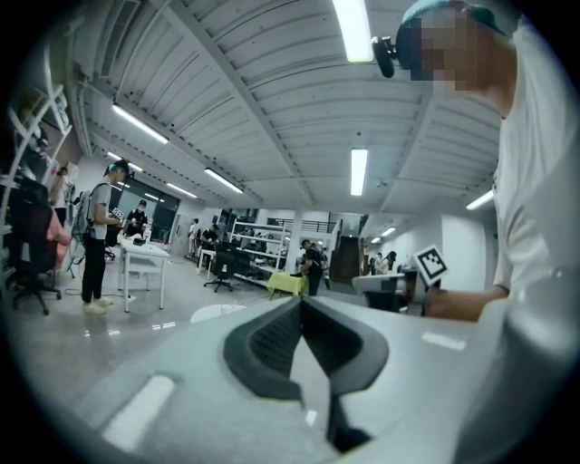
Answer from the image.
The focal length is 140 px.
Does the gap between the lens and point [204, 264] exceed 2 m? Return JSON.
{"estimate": true}
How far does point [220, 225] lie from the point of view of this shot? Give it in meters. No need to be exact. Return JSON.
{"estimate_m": 5.0}
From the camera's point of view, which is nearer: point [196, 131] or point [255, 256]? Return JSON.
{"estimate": "point [196, 131]"}
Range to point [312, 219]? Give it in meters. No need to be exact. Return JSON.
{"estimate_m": 5.1}
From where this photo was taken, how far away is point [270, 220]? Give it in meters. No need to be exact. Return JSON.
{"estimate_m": 4.4}
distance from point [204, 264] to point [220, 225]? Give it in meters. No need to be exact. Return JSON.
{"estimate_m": 1.6}
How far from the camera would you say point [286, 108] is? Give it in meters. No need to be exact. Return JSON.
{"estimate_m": 1.5}
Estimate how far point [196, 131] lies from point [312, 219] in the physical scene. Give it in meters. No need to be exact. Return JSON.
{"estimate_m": 4.3}
